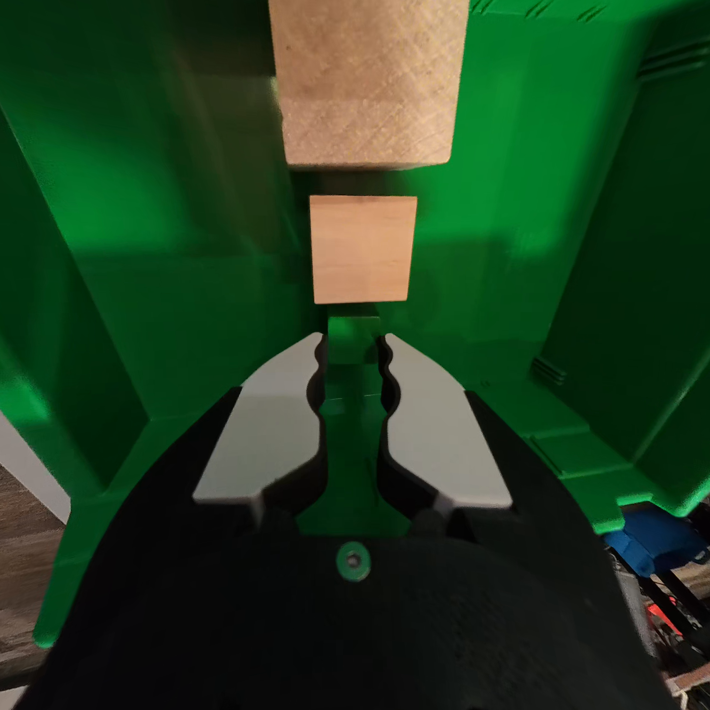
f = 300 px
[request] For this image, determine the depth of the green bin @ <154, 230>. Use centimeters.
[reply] 13.3 cm
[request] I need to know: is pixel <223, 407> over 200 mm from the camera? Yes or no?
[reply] no
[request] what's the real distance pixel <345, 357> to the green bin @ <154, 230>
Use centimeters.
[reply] 10.3 cm
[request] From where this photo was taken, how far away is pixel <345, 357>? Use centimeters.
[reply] 14.1 cm
